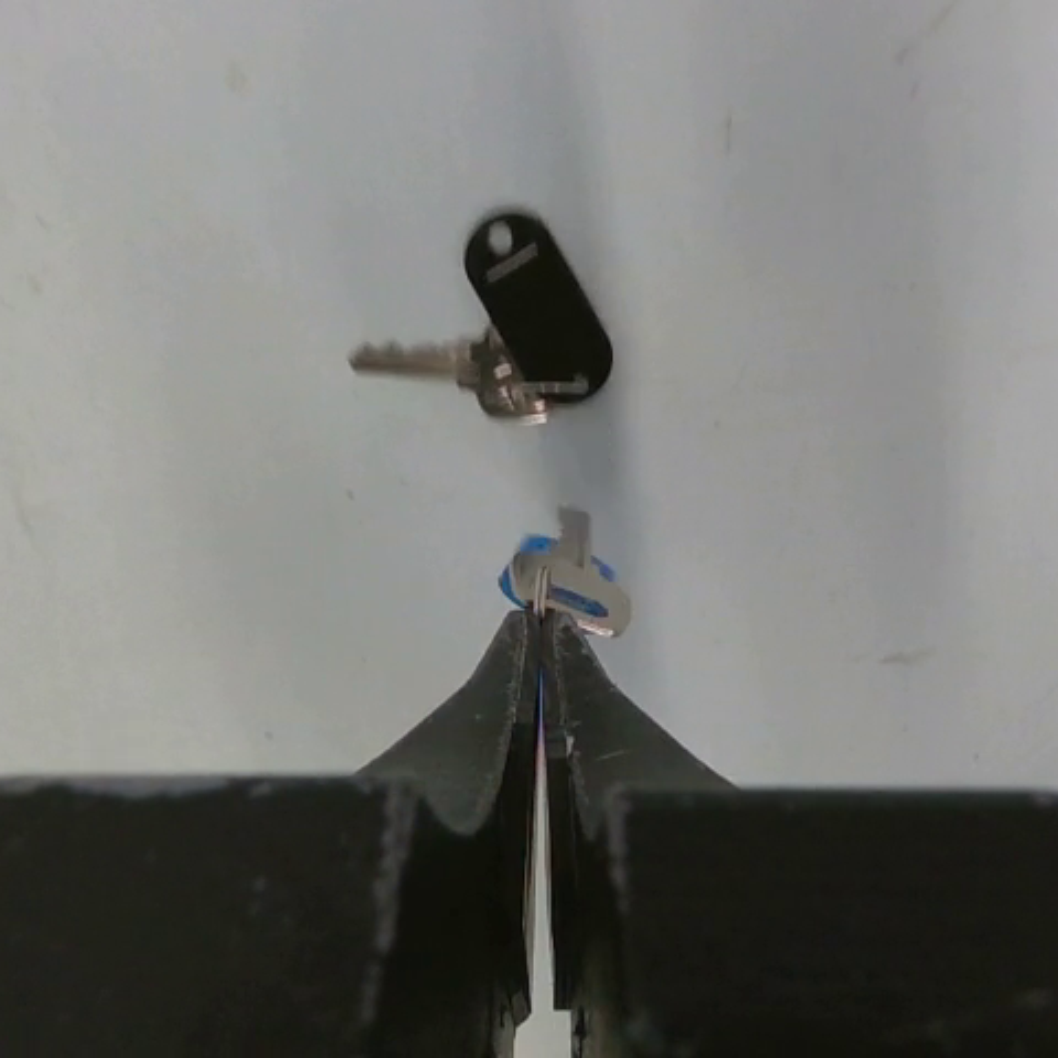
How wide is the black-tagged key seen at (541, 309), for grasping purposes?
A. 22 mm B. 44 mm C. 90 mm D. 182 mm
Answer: A
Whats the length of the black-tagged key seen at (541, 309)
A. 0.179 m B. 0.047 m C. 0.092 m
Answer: B
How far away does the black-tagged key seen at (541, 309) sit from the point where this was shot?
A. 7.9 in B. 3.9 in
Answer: A
